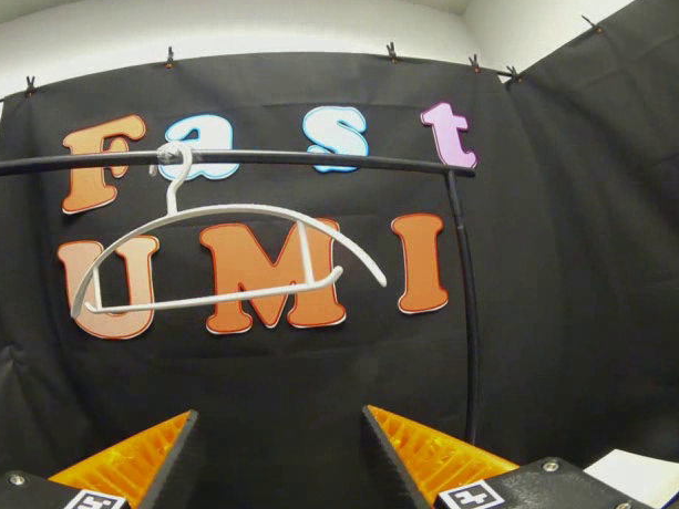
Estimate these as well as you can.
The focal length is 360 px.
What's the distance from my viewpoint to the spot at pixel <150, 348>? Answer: roughly 80.0cm
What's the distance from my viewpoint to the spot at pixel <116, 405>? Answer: roughly 74.6cm
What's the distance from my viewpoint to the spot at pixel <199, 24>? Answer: roughly 149.6cm
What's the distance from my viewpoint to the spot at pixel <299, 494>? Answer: roughly 79.2cm
